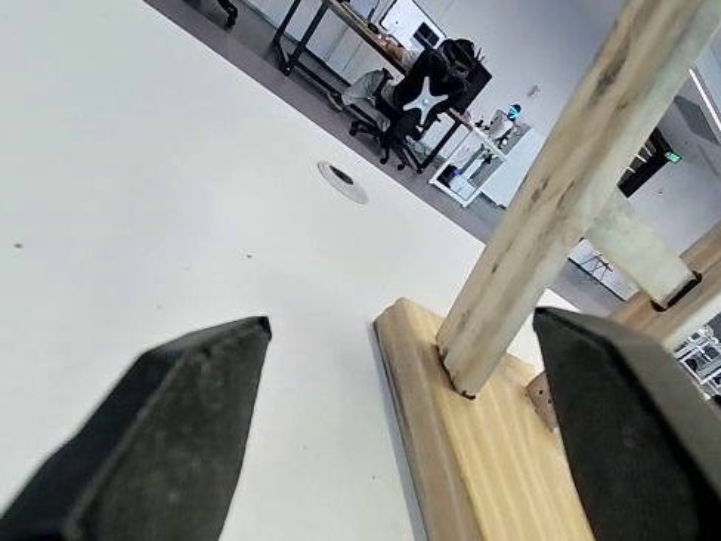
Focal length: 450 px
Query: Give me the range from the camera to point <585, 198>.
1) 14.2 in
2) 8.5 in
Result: 2
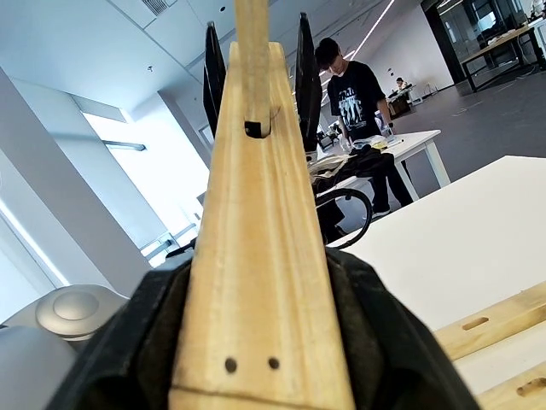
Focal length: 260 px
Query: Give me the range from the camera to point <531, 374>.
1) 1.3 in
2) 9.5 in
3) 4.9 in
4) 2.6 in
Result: 2
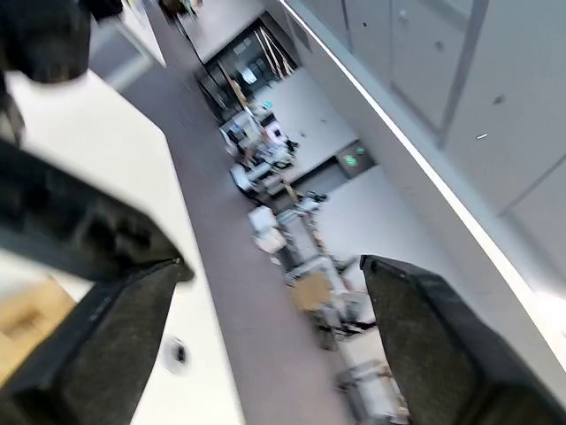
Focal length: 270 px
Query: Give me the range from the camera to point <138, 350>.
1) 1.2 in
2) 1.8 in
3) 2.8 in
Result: 3
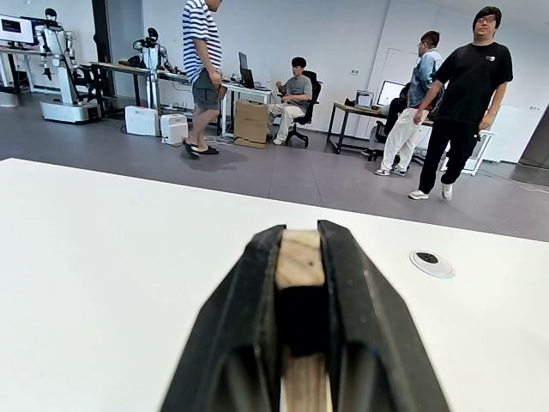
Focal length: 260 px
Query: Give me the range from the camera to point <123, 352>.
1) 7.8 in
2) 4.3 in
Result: 1
